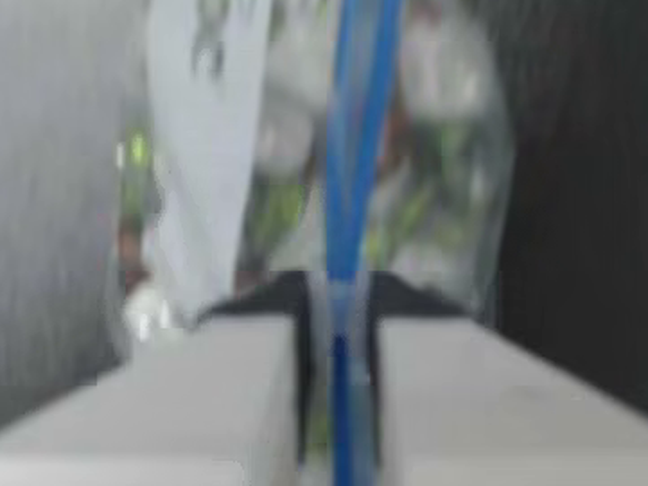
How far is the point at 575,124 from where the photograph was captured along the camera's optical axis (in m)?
0.290

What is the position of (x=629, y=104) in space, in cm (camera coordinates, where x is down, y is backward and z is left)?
(-3.5, -29.1, -7.7)

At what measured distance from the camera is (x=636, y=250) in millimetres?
298

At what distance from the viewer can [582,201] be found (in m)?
0.294

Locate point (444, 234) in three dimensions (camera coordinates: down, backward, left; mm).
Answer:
(-2, -252, -26)

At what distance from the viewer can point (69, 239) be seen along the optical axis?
0.280 metres

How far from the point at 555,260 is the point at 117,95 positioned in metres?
0.118

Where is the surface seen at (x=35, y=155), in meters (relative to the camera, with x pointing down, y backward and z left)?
(-0.021, -0.276, 0.070)

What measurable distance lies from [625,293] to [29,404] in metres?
0.156

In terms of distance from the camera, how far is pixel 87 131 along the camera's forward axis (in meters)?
0.276

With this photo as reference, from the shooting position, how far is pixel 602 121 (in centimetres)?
29.1

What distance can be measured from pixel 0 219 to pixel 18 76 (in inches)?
1.38

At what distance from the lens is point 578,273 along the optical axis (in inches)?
11.72

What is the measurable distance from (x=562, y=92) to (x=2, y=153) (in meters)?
0.139

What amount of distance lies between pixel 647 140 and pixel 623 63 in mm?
21

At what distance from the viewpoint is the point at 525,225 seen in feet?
0.962

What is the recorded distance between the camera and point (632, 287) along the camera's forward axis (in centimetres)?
30.0
